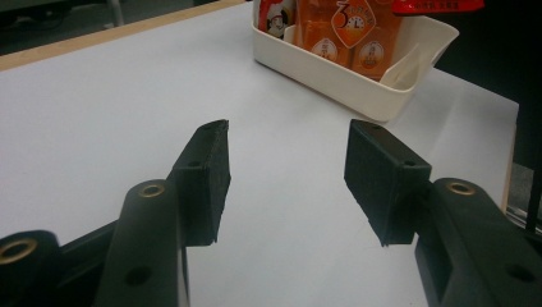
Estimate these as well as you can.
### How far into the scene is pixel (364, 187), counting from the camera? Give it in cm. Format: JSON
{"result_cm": 9.5}

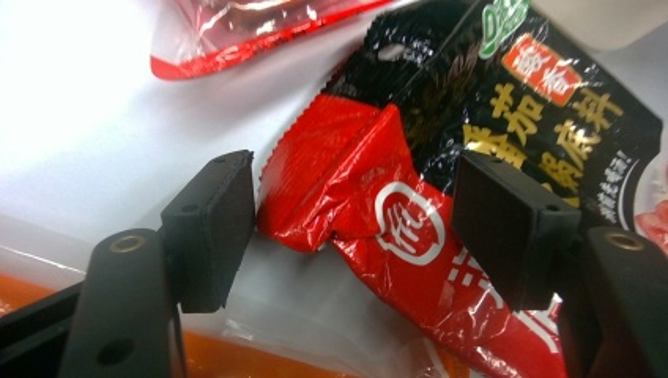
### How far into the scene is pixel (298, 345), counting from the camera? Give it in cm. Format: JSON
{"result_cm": 10.1}

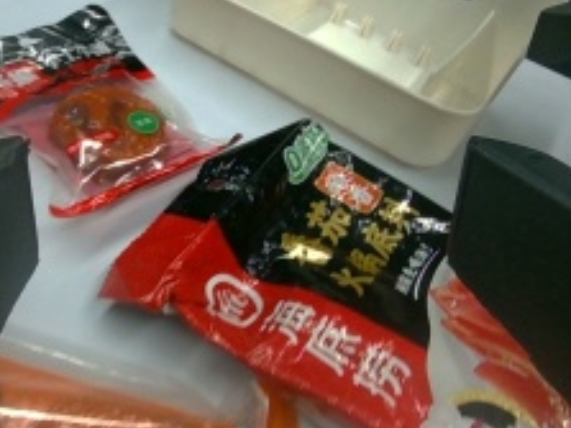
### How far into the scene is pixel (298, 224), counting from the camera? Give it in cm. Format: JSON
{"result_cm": 27.5}

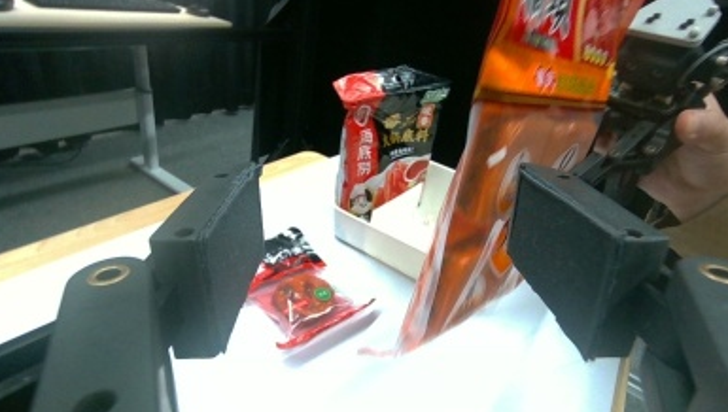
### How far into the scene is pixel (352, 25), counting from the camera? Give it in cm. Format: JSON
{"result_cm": 142.0}

